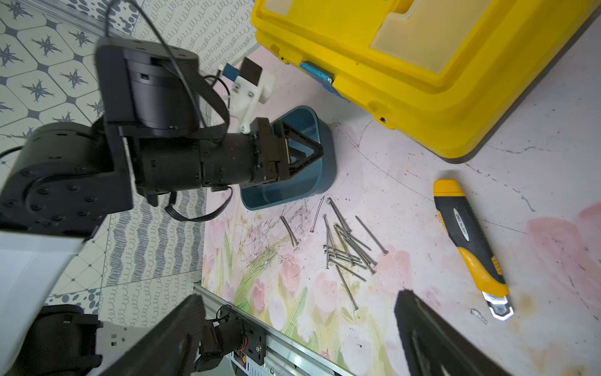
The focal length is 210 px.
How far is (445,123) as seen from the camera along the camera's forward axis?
0.504ft

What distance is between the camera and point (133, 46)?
154 millimetres

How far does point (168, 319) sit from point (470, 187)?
13.11 inches

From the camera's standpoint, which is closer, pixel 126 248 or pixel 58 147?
pixel 58 147

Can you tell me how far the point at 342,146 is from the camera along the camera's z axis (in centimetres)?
40.5

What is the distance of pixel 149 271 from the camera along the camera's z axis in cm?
67.1

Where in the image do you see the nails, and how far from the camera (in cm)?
(345, 247), 37.9 cm

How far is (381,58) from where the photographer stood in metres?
0.178

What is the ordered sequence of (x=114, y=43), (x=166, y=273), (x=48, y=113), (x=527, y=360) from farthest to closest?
(x=166, y=273), (x=48, y=113), (x=527, y=360), (x=114, y=43)

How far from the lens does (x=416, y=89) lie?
6.12 inches

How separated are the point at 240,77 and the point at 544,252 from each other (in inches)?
15.02

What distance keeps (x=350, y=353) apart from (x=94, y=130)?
45.0 cm

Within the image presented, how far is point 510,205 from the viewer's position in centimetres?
24.4

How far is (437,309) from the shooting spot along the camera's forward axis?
0.922 feet

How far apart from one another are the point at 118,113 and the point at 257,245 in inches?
17.11

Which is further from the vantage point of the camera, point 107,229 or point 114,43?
point 107,229

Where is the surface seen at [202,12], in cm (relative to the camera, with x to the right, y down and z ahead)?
(-25.8, -43.1, 56.8)

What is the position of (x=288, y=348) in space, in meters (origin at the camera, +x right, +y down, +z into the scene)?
(-0.020, 0.326, 0.447)
